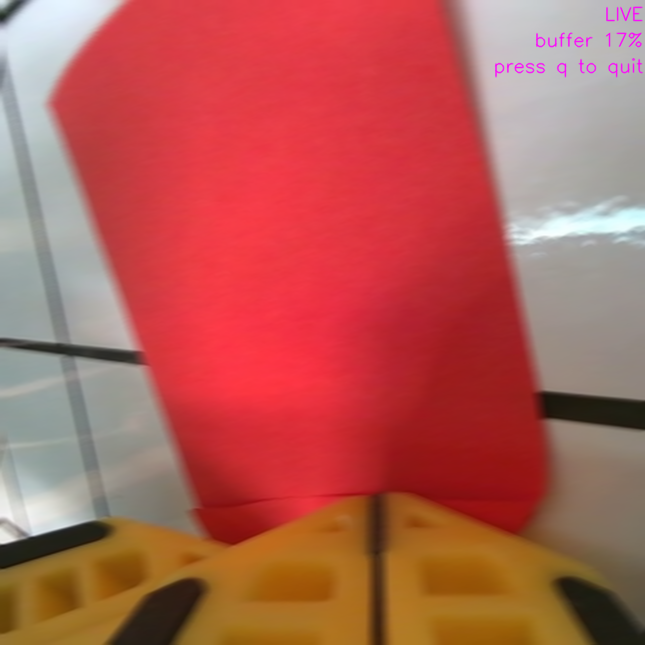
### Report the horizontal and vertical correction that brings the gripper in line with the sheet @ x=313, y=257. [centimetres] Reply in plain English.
Just 1.1 centimetres left and 4.2 centimetres up.

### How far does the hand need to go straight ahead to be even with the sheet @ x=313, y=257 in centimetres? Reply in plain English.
2.0 centimetres forward.

